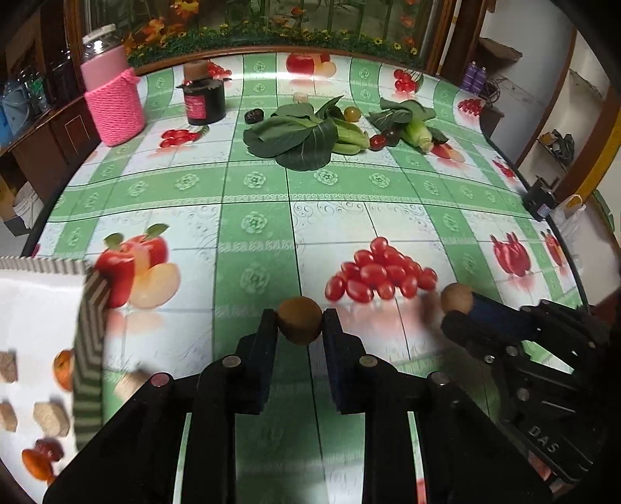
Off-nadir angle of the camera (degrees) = 34
